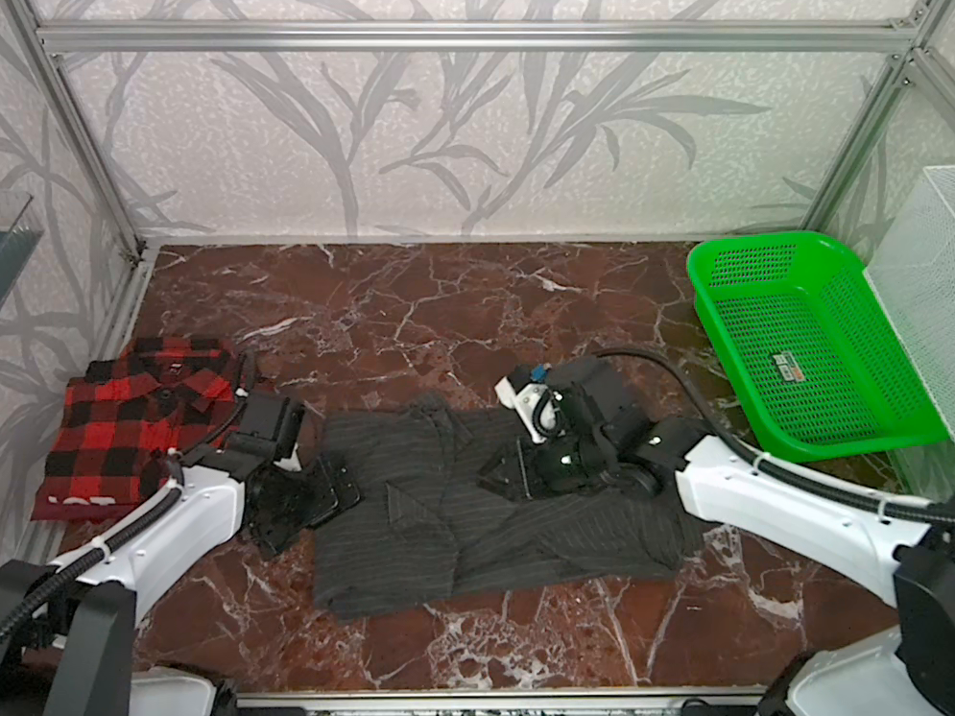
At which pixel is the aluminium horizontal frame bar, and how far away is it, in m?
(149, 34), 0.958 m
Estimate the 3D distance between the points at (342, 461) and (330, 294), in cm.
40.0
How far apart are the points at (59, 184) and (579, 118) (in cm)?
80.6
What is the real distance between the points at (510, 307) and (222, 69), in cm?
57.1
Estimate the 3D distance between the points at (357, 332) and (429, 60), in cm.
42.6
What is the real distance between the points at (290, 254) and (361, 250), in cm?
12.5
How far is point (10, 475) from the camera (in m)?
0.952
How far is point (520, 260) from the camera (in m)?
1.232
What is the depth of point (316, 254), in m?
1.233
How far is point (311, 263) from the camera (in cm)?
120.9
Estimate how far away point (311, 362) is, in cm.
109.5
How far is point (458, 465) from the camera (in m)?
0.961
